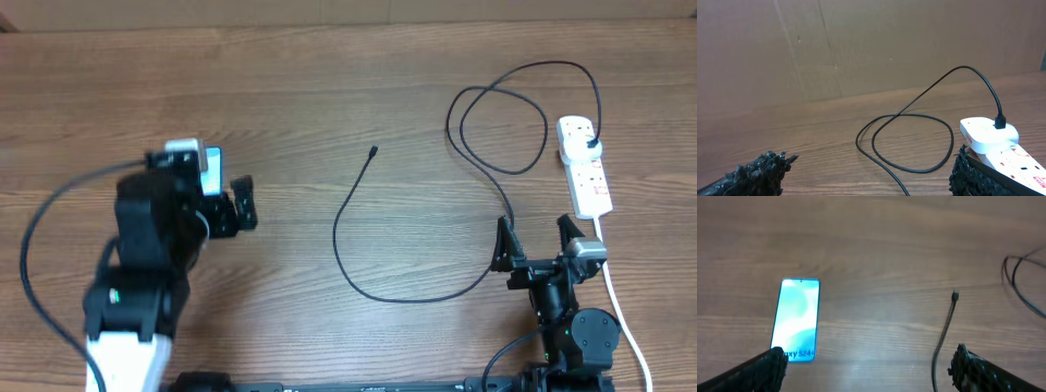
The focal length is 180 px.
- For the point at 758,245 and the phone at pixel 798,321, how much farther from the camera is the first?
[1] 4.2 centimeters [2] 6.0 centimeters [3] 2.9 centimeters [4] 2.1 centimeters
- 2
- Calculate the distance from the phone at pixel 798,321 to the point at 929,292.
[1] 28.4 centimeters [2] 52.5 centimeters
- 1
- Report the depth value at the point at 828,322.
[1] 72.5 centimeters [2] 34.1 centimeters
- 2
